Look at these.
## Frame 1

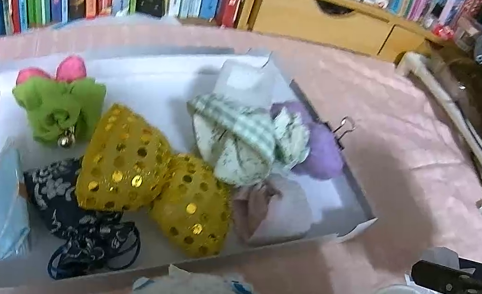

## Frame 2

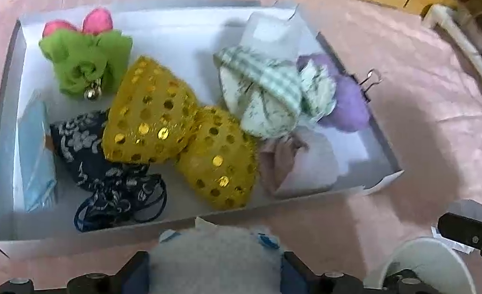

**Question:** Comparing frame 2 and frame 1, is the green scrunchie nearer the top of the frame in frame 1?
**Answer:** no

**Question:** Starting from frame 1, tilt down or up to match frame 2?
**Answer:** down

